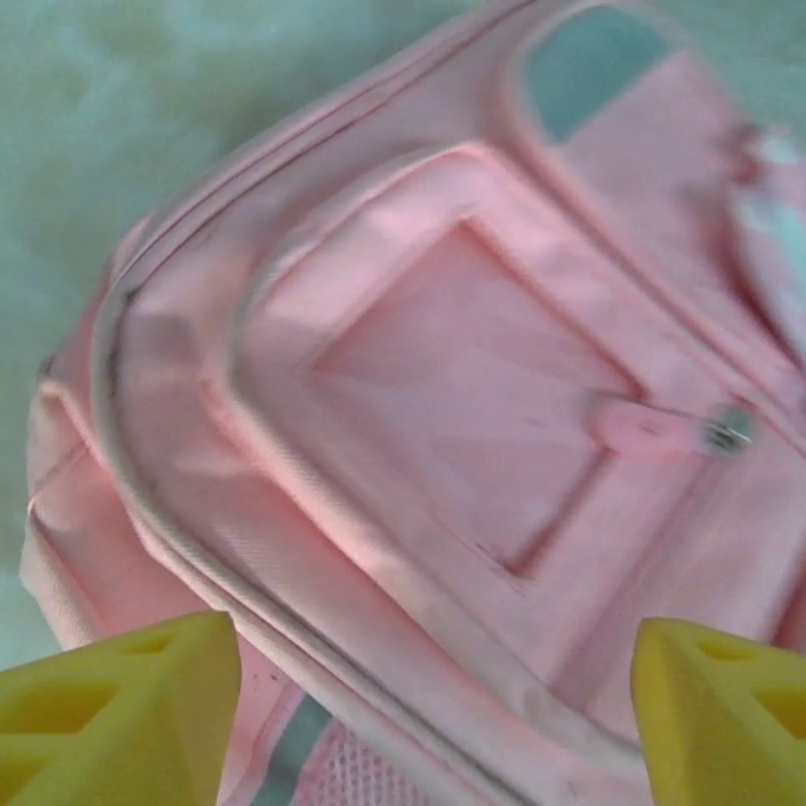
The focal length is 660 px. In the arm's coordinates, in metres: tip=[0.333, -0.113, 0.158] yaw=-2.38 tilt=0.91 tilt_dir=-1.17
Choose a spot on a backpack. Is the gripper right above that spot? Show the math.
Backpack: pixel (469, 385)
Spot straight below the gripper: (343, 655)
Offset right in the image: about 0.029 m
Offset up in the image: about 0.064 m
Image right, in the arm's axes = (cos(yaw), sin(yaw)) = (cos(-2.38), sin(-2.38)) = (-0.724, -0.690)
Image up, in the arm's axes = (-sin(yaw), cos(yaw)) = (0.690, -0.724)
Move = offset right * image right + offset up * image up = 0.029 * (-0.724, -0.690) + 0.064 * (0.690, -0.724) = (0.023, -0.066) m
Goal = tip + move = (0.333, -0.113) + (0.023, -0.066) = (0.356, -0.179) m
Distance to move = sqrt(0.023^2 + (-0.066)^2) = 0.070 m
Lined up (within 0.02 m)? 0.070 >= 0.02, so no
